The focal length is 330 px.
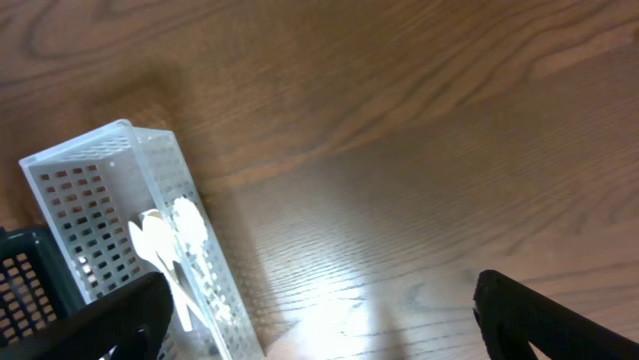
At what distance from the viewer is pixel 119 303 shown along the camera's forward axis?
7.3cm

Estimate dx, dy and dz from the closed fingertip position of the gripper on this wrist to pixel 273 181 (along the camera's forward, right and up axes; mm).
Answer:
(287, -51, 31)

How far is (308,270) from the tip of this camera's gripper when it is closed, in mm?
311

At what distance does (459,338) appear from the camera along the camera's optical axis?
39.0 cm

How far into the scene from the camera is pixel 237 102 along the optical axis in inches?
14.59

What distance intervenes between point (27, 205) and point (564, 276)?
0.67 metres

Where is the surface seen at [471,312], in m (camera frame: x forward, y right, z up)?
(0.383, 0.185, -0.160)

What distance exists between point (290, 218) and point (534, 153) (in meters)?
0.28

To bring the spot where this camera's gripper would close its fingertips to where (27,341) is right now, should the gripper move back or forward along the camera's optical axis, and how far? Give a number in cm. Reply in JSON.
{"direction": "back", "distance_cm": 3.7}

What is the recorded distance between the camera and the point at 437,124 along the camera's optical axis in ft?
1.16

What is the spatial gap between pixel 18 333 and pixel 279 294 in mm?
297

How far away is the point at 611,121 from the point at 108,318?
17.74 inches

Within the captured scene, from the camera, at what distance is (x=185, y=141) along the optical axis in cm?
38.4

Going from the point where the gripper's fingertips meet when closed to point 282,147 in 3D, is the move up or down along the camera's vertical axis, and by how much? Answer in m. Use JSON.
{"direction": "up", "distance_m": 0.070}

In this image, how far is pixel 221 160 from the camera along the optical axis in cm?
38.3

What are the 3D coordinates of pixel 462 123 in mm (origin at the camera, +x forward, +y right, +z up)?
(350, 159, 60)

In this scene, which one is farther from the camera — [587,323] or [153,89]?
[153,89]

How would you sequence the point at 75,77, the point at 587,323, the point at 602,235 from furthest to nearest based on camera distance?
the point at 75,77
the point at 602,235
the point at 587,323

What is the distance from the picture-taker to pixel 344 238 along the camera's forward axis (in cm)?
38.4

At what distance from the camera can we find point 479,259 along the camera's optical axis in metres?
0.37

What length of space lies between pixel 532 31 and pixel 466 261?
25.5cm

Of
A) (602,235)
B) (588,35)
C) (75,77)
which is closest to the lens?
(588,35)

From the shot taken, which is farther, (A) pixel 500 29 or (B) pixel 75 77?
(B) pixel 75 77

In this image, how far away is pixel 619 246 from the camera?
354 mm

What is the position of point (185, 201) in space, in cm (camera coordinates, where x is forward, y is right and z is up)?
(36.0, -14.6, -2.6)

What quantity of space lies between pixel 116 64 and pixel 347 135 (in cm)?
28.3
